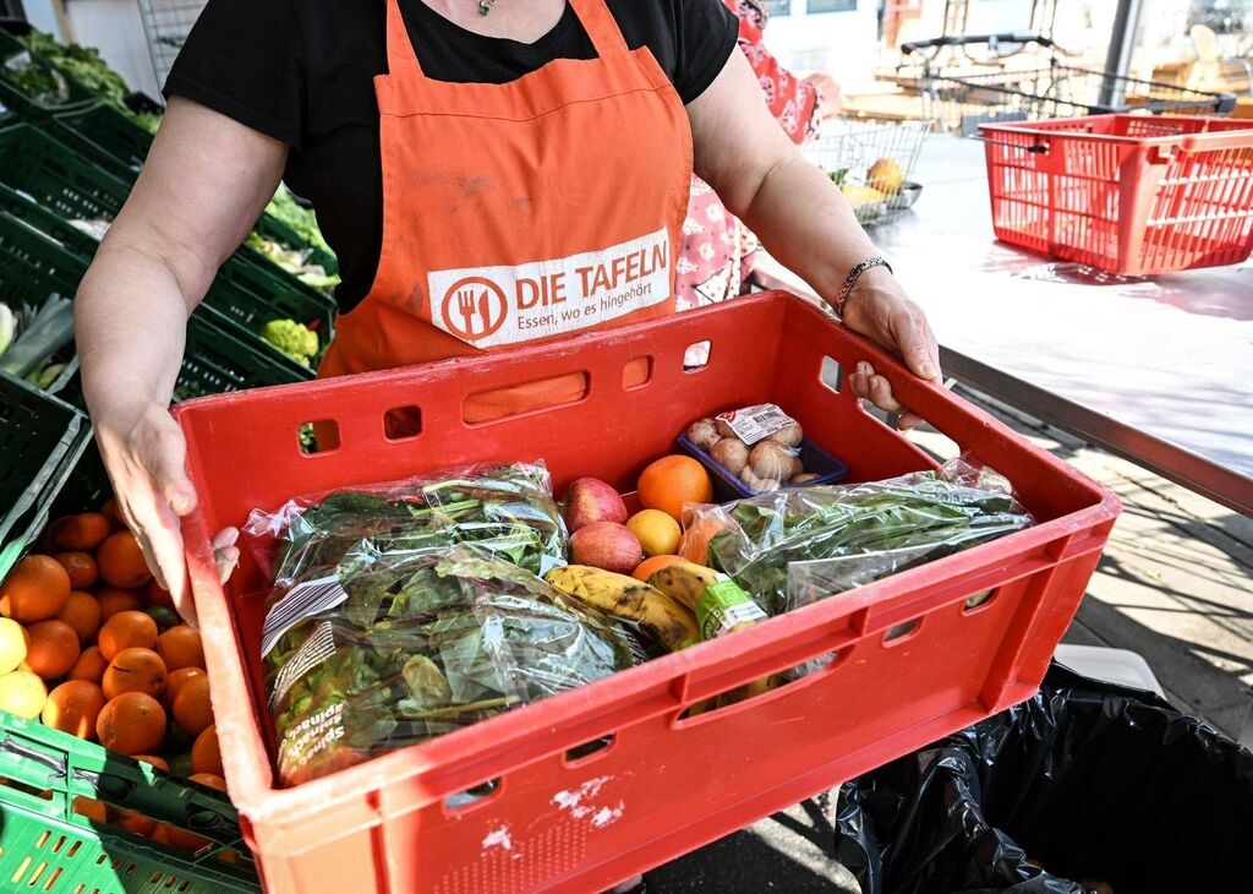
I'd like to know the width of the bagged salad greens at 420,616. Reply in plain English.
The bagged salad greens at 420,616: about 21.0 cm.
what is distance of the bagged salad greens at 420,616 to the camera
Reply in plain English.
I'd say 79.6 cm.
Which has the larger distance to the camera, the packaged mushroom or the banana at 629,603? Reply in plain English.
The packaged mushroom.
